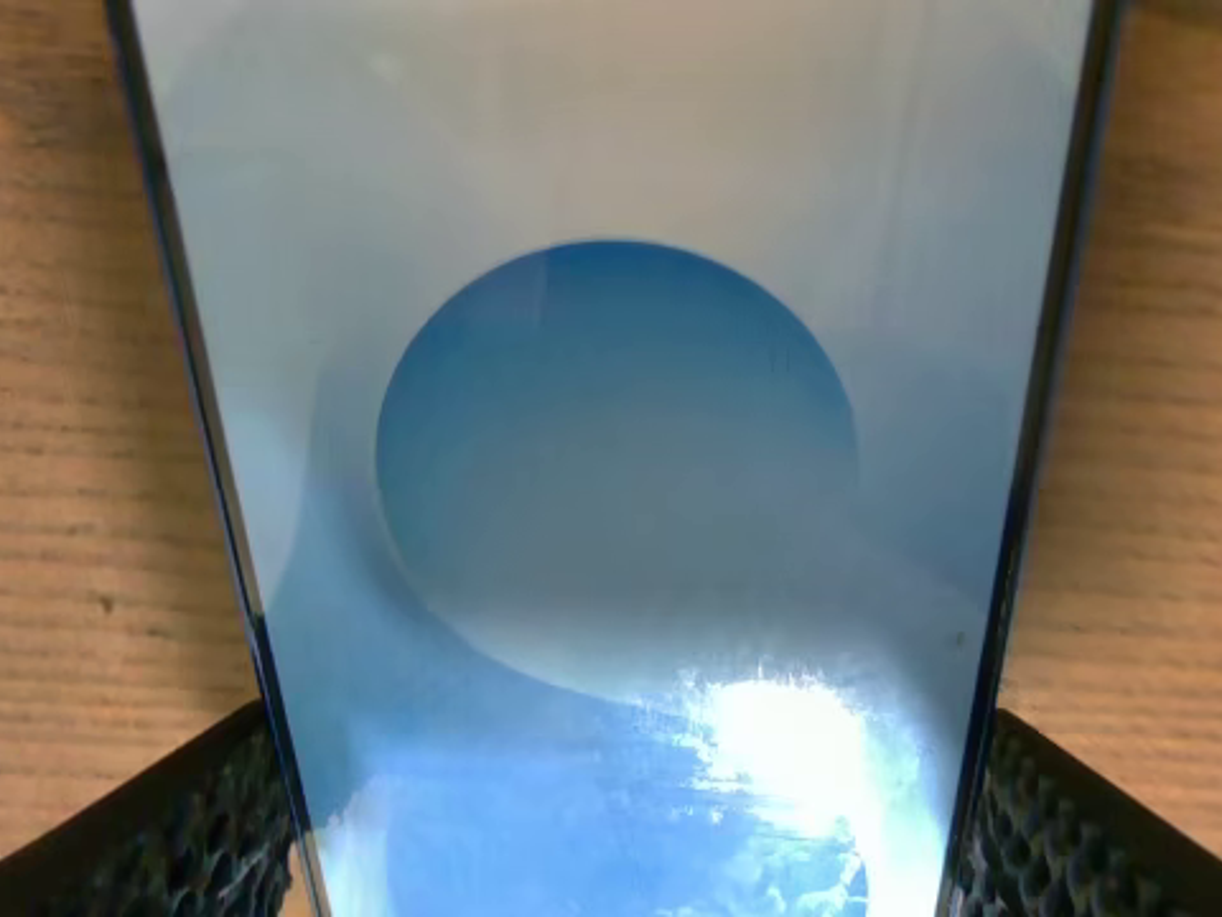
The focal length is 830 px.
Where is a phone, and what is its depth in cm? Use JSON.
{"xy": [617, 255], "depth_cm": 7.3}
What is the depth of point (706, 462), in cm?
8.0
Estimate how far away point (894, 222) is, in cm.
7.3
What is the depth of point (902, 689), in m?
0.089
